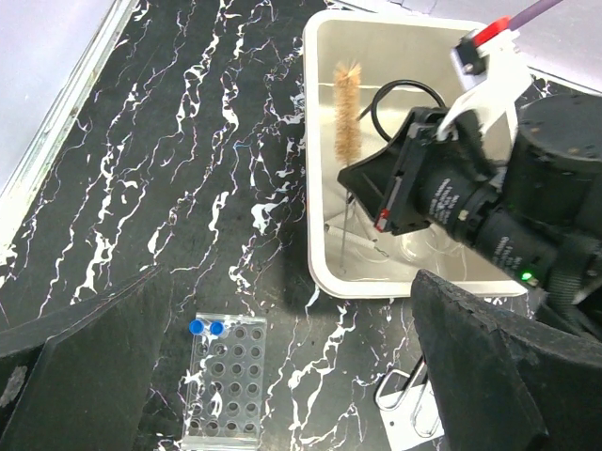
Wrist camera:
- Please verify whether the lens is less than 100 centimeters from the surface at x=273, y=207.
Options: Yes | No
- Yes
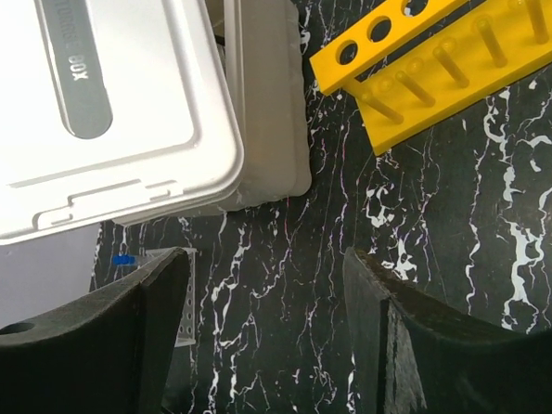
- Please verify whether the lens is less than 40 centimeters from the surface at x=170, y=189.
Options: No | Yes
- Yes
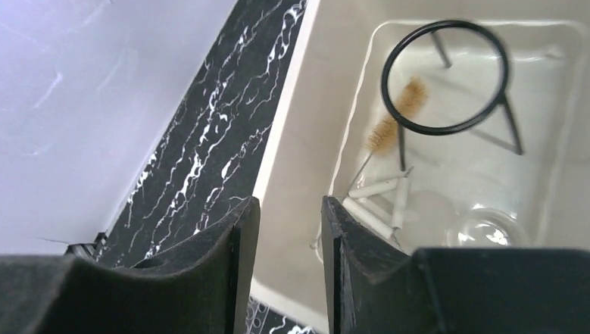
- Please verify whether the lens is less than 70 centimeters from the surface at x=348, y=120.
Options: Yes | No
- Yes
